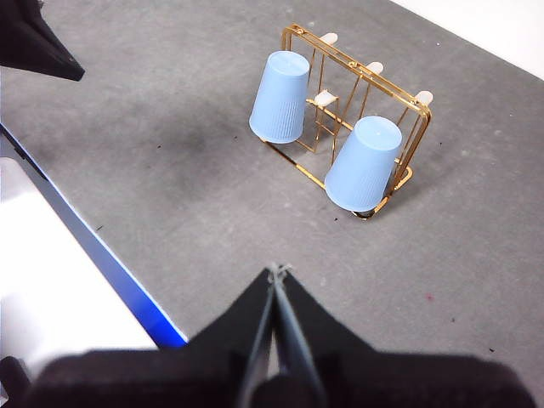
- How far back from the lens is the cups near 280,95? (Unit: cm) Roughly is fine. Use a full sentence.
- Looking through the camera, the cups near 280,95 is about 49 cm away.
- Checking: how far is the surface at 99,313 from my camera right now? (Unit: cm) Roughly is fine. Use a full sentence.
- Looking through the camera, the surface at 99,313 is about 46 cm away.
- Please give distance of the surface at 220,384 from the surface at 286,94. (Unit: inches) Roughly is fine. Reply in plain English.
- Straight-line distance, the surface at 220,384 to the surface at 286,94: 18 in.
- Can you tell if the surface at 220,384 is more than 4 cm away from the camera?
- yes
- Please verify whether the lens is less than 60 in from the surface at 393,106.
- yes
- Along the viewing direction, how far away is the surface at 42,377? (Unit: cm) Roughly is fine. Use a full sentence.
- The camera is separated from the surface at 42,377 by 5 cm.
